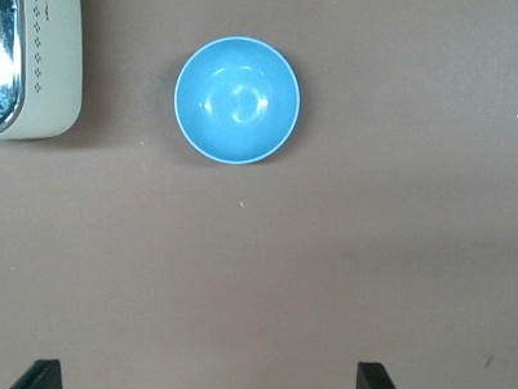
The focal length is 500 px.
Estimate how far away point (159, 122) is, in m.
0.597
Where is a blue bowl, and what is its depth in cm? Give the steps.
Pixel: (238, 91)
Edges: (237, 36), (237, 163)
Size in the image = 163 − 36 = 127 px
True size ≈ 14.0 cm
Depth = focal length × true size / size in the image = 500 × 14.0 / 127 = 55.1 cm
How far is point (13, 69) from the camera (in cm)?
41.8
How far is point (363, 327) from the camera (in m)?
0.626
